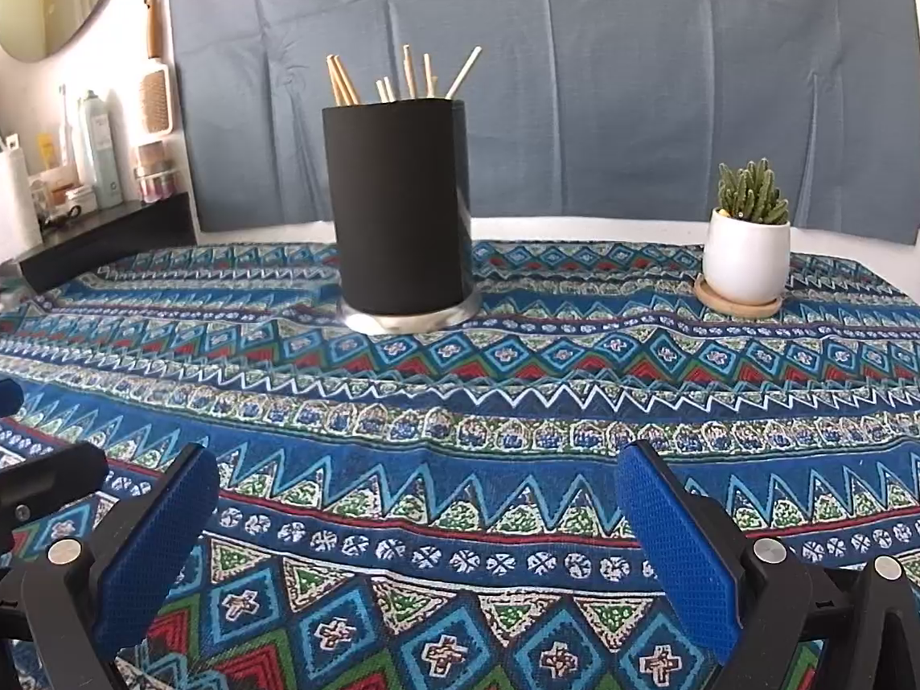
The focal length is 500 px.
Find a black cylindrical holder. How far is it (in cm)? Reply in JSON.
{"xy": [396, 159], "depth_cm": 32.1}
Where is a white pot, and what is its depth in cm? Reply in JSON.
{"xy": [744, 257], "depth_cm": 32.0}
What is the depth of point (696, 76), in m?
0.493
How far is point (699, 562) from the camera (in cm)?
6.6
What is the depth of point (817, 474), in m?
0.169
